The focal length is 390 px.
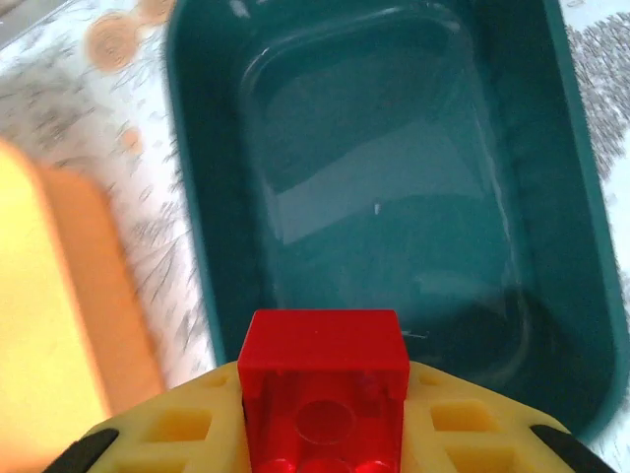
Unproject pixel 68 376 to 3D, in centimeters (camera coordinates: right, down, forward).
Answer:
(-16.5, 9.3, 25.2)

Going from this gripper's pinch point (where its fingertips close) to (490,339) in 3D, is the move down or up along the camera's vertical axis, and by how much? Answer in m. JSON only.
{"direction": "down", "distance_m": 0.020}

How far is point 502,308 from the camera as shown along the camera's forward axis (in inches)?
8.12

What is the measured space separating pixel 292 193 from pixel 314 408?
16.7 centimetres

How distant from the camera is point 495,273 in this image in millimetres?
206

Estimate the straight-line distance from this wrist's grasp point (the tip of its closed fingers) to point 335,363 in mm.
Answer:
31

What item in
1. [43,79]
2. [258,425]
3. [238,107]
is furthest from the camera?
[43,79]

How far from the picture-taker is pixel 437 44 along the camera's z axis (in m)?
0.210

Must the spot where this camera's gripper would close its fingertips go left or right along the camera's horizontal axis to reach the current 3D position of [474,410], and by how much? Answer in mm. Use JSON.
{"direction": "right", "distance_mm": 26}

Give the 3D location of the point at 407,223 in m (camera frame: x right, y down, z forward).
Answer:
(0.050, -0.007, 0.215)

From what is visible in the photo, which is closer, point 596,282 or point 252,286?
point 596,282

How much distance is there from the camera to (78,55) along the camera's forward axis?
0.256m

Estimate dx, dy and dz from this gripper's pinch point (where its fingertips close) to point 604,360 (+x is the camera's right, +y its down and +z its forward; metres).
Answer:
(0.107, 0.011, 0.050)

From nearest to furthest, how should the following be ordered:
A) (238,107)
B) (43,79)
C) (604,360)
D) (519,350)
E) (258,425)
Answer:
(258,425) < (604,360) < (519,350) < (238,107) < (43,79)

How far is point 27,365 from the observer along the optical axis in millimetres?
257

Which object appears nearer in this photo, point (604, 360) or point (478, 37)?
point (604, 360)

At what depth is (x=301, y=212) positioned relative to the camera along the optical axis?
22.5cm

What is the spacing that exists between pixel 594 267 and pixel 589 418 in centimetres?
5.7

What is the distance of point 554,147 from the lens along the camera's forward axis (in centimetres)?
15.5

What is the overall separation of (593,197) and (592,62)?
4.40 inches

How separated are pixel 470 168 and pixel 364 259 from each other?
0.076 metres

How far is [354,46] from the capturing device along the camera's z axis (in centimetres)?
21.8

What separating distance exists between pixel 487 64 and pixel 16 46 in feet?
1.011

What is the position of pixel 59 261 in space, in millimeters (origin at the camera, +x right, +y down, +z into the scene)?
(-124, 12, 182)

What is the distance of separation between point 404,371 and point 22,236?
0.910ft

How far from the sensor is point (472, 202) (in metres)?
0.208

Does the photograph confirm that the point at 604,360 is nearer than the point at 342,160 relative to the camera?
Yes
